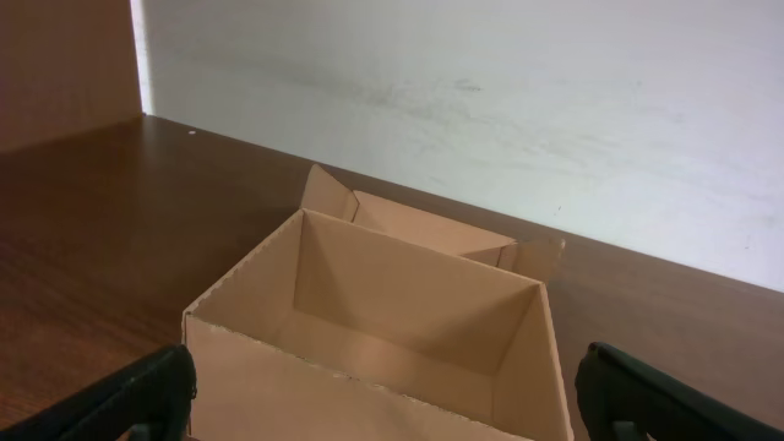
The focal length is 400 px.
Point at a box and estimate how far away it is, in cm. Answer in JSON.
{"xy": [365, 337], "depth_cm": 33.8}
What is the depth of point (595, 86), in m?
0.522
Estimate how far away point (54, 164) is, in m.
0.483
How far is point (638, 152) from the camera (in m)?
0.544
